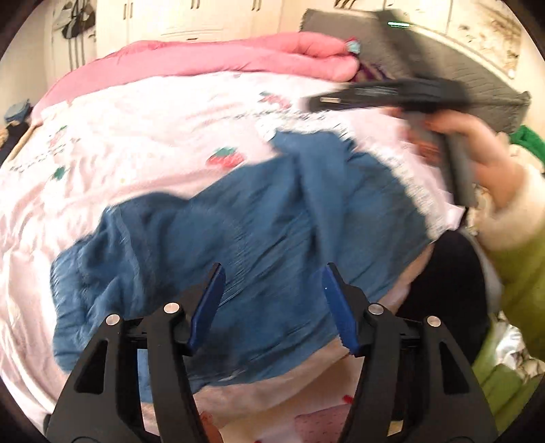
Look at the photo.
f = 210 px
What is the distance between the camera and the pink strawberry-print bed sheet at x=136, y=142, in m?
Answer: 0.288 m
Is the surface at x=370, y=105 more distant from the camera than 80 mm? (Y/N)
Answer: Y
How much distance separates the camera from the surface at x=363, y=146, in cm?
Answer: 36.8 cm
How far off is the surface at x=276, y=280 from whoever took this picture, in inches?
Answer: 6.8 in
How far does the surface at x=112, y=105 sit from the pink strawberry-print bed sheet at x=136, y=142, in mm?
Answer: 279 mm
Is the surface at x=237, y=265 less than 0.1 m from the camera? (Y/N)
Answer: N
